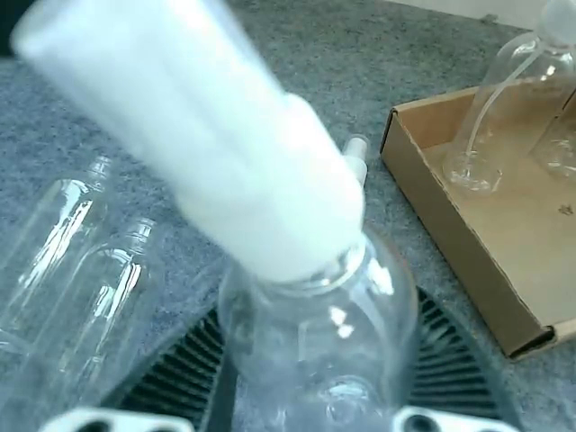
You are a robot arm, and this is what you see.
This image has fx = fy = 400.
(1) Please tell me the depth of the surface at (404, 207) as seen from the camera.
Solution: 0.260 m.
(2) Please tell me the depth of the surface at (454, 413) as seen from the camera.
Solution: 0.079 m.
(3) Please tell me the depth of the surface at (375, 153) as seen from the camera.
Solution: 0.287 m.
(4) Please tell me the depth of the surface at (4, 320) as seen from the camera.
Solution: 0.209 m.
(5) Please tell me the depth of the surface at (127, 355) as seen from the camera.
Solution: 0.201 m.
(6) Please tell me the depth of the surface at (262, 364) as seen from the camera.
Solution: 0.094 m.
